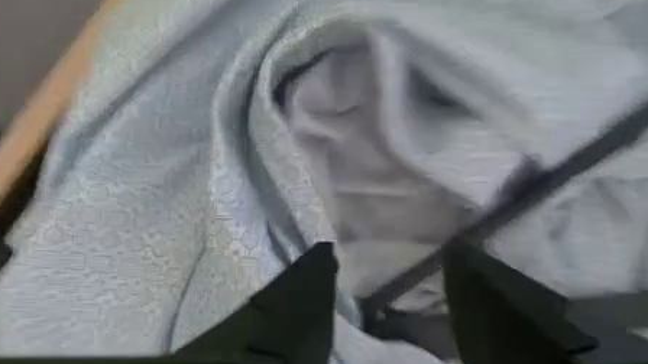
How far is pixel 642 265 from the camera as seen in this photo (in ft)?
0.742

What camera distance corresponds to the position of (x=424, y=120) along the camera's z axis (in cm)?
18.7

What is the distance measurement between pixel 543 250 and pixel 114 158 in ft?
0.631

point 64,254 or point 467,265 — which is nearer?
point 467,265

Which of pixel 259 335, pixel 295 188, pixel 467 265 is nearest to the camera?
pixel 259 335

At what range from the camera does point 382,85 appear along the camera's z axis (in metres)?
0.188

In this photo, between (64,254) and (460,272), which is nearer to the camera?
(460,272)

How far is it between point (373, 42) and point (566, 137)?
9.6 centimetres

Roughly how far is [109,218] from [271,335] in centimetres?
15.5

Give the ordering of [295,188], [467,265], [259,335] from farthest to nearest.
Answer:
1. [295,188]
2. [467,265]
3. [259,335]

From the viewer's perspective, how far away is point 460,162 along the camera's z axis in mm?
191

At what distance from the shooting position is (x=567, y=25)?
0.673ft

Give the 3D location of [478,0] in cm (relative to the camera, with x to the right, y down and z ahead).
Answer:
(6.8, -8.0, 20.2)

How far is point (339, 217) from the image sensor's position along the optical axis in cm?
19.7

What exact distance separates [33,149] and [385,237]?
0.160 metres

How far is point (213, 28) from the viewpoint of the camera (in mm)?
200

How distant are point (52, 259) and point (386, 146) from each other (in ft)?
0.472

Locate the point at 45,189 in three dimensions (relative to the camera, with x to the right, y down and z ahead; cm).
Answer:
(-11.2, 0.3, 19.5)

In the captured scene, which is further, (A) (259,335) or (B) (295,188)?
(B) (295,188)

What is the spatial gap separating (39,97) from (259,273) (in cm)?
12.9

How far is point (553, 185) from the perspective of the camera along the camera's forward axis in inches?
8.13

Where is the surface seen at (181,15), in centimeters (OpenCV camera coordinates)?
(-5.9, -7.0, 20.0)

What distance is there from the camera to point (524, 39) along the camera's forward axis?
20.1 cm
